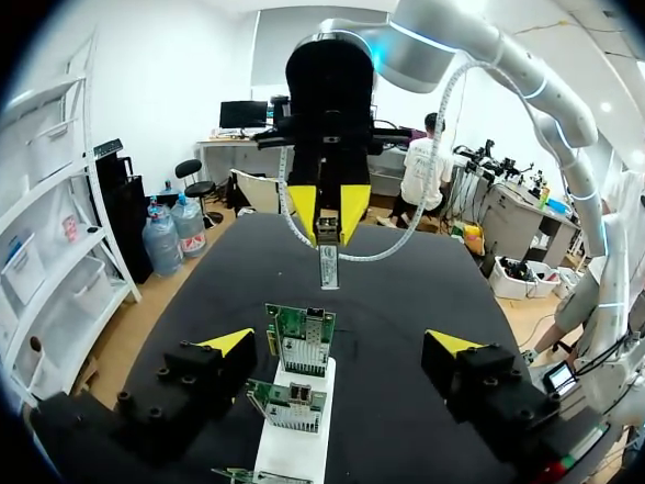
**Question:** If you stretched a string from the network port @ column 315, row 313 straight to the point at column 389, row 91, how long would it be (feet)?
**Answer:** 9.7

**Question:** For this image, determine the depth of the point at column 423, row 157. Measure in feet.
**Answer:** 5.3

**Question:** Nearer to camera: the point at column 477, row 153, or the point at column 249, row 318?
**Answer:** point at column 249, row 318

**Question:** For this image, determine the depth of the network port @ column 315, row 313. Measure in feet.
**Answer:** 0.6

**Question:** Depth to the point at column 475, row 366, please. Measure in feet.
**Answer:** 0.2

**Question:** what is distance of the point at column 389, row 91 to the camera
Measure in feet.
**Answer:** 7.5

**Question:** Find the distance between the point at column 501, row 142 and the camera. Measure in feet.
**Answer:** 7.0

**Question:** Give me the range from the camera to the point at column 168, row 188. Measure in feet.
**Answer:** 5.8

